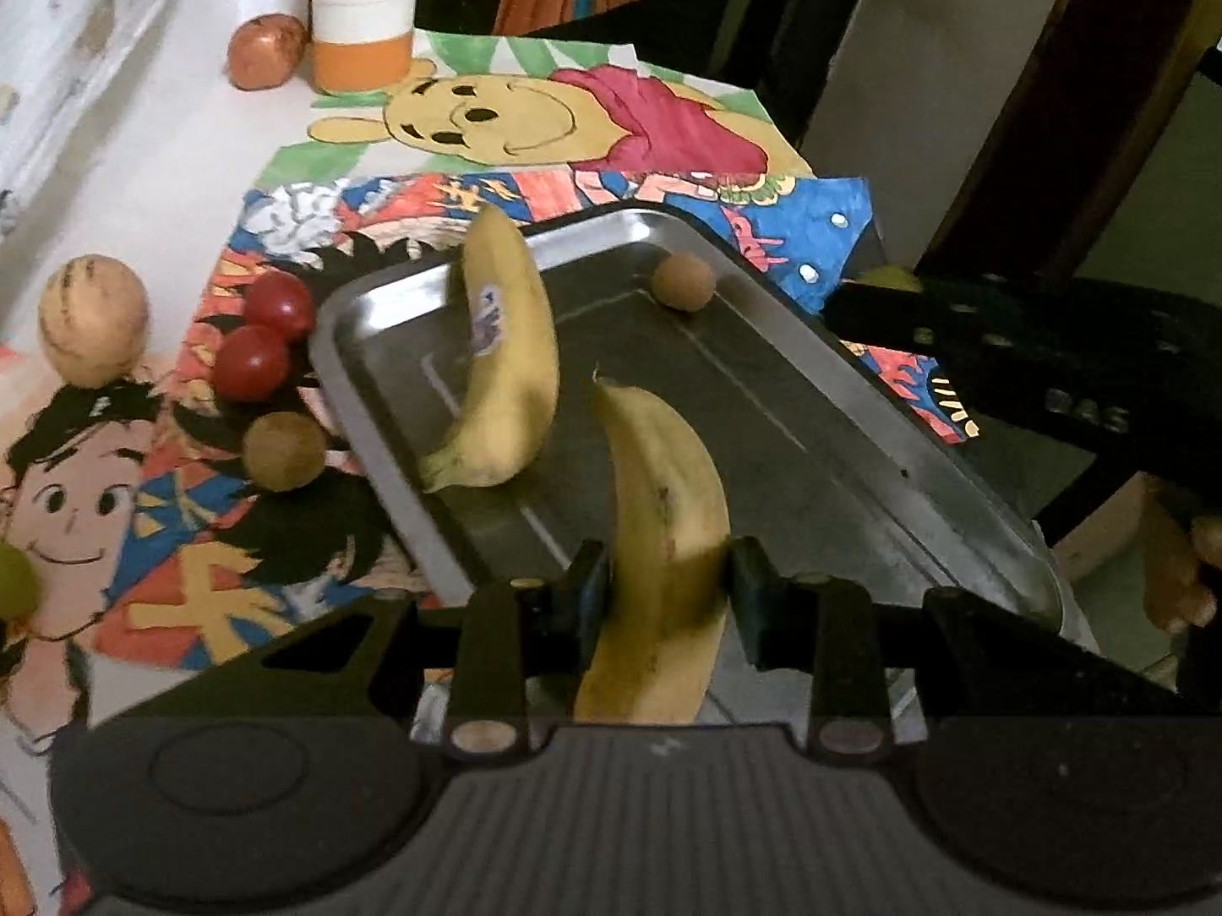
In a top-to-bottom list of what's in the photo, would the yellow banana at (662, 537) be placed after the red apple at (265, 49)?
[a] no
[b] yes
-> [b]
If the steel tray at (831, 427) must end up exactly halfway across the photo, which way does it travel, left or right?
[a] right
[b] left
-> [b]
If you read the image row by row starting at the top edge, which of the jar at (362, 19) or the yellow banana at (662, 537) comes up first?
[a] the yellow banana
[b] the jar
-> [b]
Scanning the photo from the right edge inward, does the red apple at (265, 49) show up later than the yellow banana at (662, 537)?
[a] yes
[b] no
-> [a]
Which direction, right or left, would you tug the jar at (362, 19) to get it nearer the middle of the image?
[a] left
[b] right
-> [b]
If I poke the jar at (362, 19) on its left side, will it slide toward the centre of the photo?
[a] yes
[b] no
-> [a]
